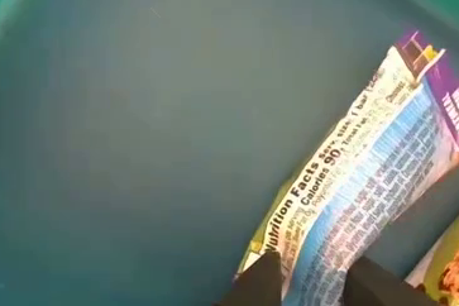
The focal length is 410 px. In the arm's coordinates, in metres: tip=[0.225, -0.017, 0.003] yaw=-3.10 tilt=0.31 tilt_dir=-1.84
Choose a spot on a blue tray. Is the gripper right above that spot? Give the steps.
Blue tray: pixel (57, 157)
Spot straight below the gripper: (314, 265)
Gap right in the picture ≈ -0.073 m
Gap up in the picture ≈ 0.029 m
Picture right, in the arm's axes = (cos(yaw), sin(yaw)) = (cos(-3.10), sin(-3.10)) = (-0.999, -0.042)
Picture up, in the arm's axes = (-sin(yaw), cos(yaw)) = (0.042, -0.999)
Move = gap right × picture right + gap up × picture up = -0.073 × (-0.999, -0.042) + 0.029 × (0.042, -0.999) = (0.074, -0.026) m
Goal = tip + move = (0.225, -0.017) + (0.074, -0.026) = (0.299, -0.043) m
Length of the move = √(0.074² + (-0.026)²) = 0.078 m
Lined up (within 0.02 m)? 0.078 ≥ 0.02, so no
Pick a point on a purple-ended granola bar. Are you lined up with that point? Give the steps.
Purple-ended granola bar: pixel (354, 214)
Spot straight below the gripper: (314, 265)
Gap right in the picture ≈ 0.011 m
Gap up in the picture ≈ 0.014 m
Picture right, in the arm's axes = (cos(yaw), sin(yaw)) = (cos(-3.10), sin(-3.10)) = (-0.999, -0.042)
Picture up, in the arm's axes = (-sin(yaw), cos(yaw)) = (0.042, -0.999)
Move = gap right × picture right + gap up × picture up = 0.011 × (-0.999, -0.042) + 0.014 × (0.042, -0.999) = (-0.010, -0.014) m
Goal = tip + move = (0.225, -0.017) + (-0.010, -0.014) = (0.215, -0.031) m
Length of the move = √((-0.010)² + (-0.014)²) = 0.017 m
Lined up (within 0.02 m)? 0.017 < 0.02, so yes
